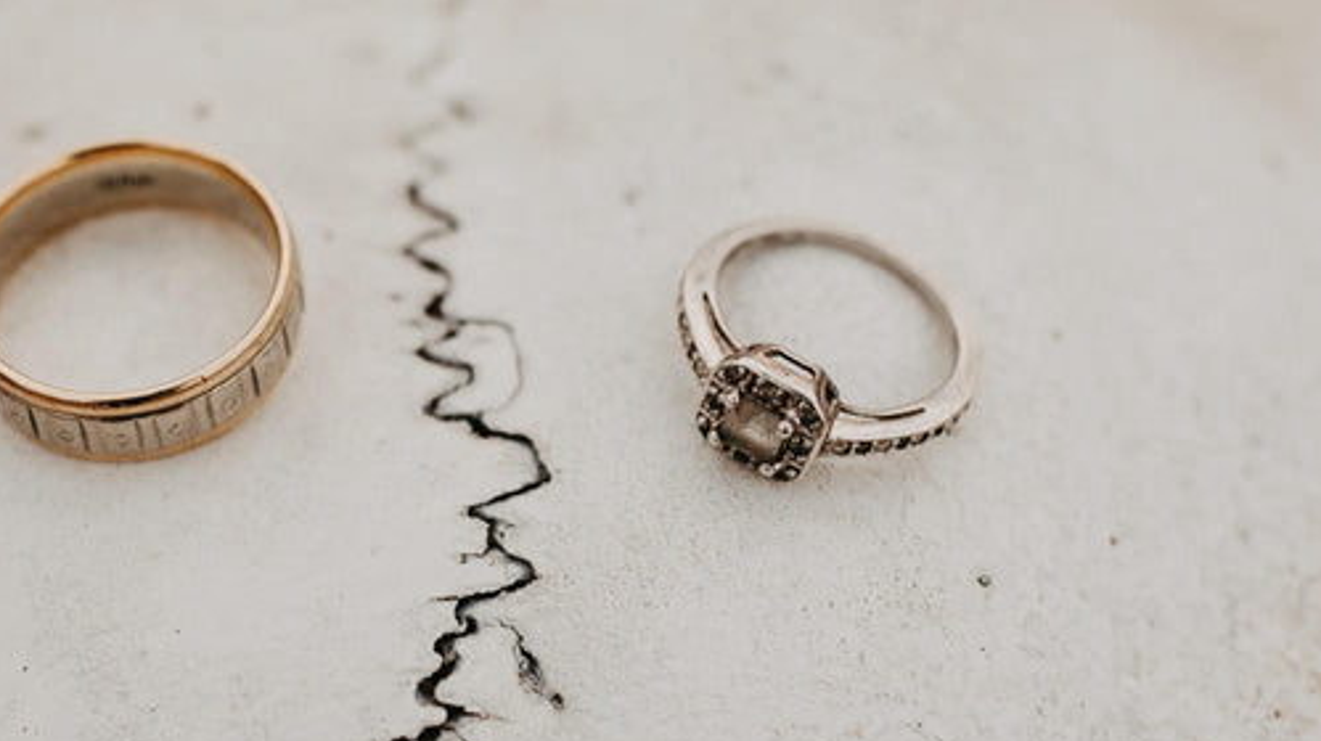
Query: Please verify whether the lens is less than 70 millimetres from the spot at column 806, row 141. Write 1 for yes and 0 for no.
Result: 0
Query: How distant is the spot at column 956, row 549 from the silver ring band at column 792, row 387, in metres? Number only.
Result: 0.017
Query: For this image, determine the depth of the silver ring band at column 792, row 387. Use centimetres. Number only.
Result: 11.9
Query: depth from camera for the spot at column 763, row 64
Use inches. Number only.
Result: 5.7
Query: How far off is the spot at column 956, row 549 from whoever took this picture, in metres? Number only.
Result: 0.125
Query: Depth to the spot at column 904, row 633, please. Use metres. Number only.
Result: 0.122
